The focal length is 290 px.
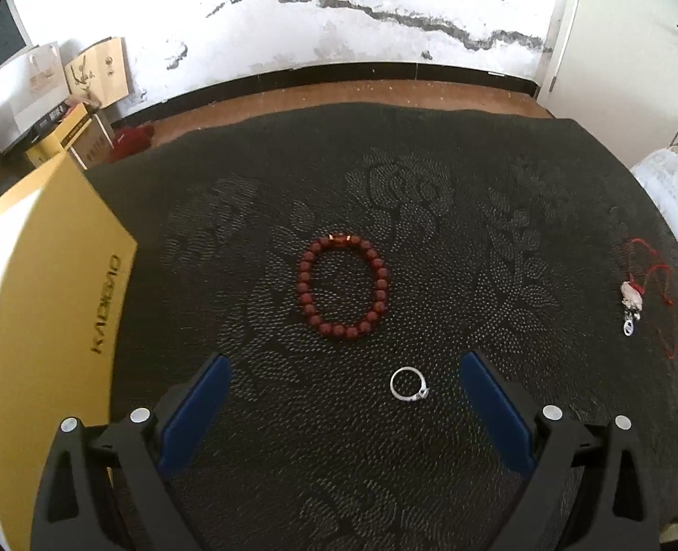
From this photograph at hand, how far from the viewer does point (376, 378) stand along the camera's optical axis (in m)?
0.15

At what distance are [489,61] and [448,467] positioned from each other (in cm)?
178.8

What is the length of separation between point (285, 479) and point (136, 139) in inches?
57.45

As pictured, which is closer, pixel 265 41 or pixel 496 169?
pixel 496 169

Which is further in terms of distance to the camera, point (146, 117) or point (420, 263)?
point (146, 117)

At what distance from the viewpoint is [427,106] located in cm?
110.5

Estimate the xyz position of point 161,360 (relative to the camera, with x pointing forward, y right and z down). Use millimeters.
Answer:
(159, -116, 56)

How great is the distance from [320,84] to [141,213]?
1.34m

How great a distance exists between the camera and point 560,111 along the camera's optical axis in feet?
3.53

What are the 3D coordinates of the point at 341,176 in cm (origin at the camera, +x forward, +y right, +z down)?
(23.1, 0.2, -8.2)

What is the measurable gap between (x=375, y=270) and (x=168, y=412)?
144mm

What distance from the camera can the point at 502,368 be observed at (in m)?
0.15

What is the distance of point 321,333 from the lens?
0.17 m

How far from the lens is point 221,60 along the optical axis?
1.01 metres

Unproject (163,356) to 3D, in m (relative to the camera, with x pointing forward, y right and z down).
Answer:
(0.160, -0.115, 0.054)

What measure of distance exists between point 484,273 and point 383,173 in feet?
0.38

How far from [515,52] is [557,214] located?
1.65 m

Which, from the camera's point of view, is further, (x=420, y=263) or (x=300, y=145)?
(x=300, y=145)

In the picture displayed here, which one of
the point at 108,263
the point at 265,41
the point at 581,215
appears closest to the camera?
the point at 108,263

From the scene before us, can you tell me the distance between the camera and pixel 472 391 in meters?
0.10

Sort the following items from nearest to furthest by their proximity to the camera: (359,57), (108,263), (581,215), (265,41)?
(108,263) → (581,215) → (265,41) → (359,57)

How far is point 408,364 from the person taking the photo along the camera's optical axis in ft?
0.52

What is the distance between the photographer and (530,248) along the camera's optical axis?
0.19 m
